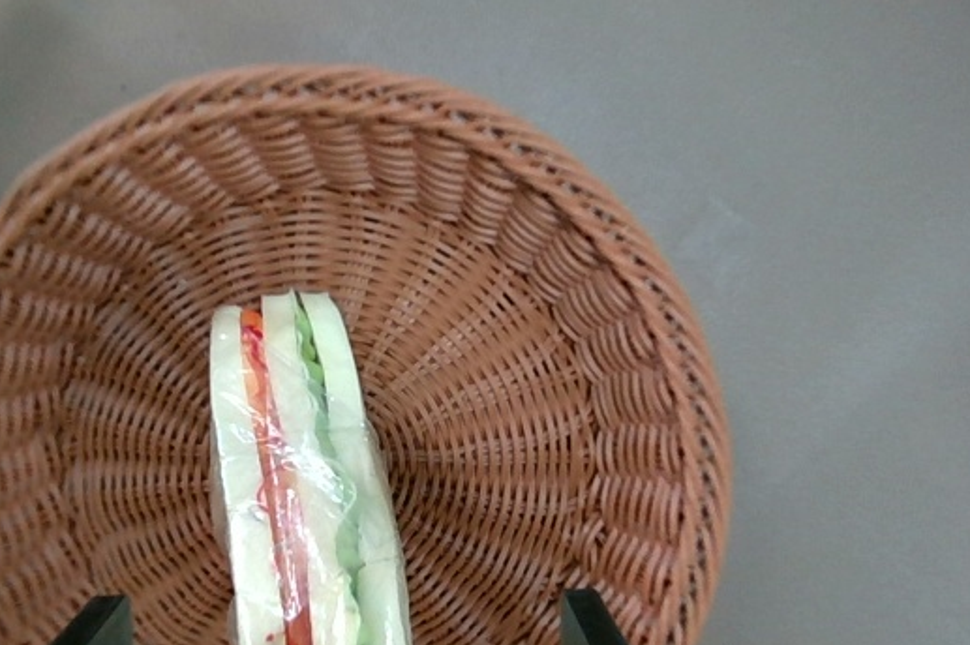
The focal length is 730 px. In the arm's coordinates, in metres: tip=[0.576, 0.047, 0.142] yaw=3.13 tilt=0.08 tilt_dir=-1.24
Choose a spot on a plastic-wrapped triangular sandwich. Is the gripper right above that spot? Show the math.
Plastic-wrapped triangular sandwich: at (303, 525)
Where the gripper would land: (360, 489)
Offset right in the picture ≈ -0.017 m
Offset up in the picture ≈ -0.008 m
Picture right, in the arm's axes = (cos(yaw), sin(yaw)) = (cos(3.13), sin(3.13)) = (-1.000, 0.012)
Picture up, in the arm's axes = (-sin(yaw), cos(yaw)) = (-0.012, -1.000)
Move = offset right × picture right + offset up × picture up = -0.017 × (-1.000, 0.012) + (-0.008) × (-0.012, -1.000) = (0.017, 0.008) m
Goal = tip + move = (0.576, 0.047) + (0.017, 0.008) = (0.593, 0.055) m
Distance to move = √(0.017² + 0.008²) = 0.019 m
Lined up (within 0.02 m)? 0.019 < 0.02, so yes
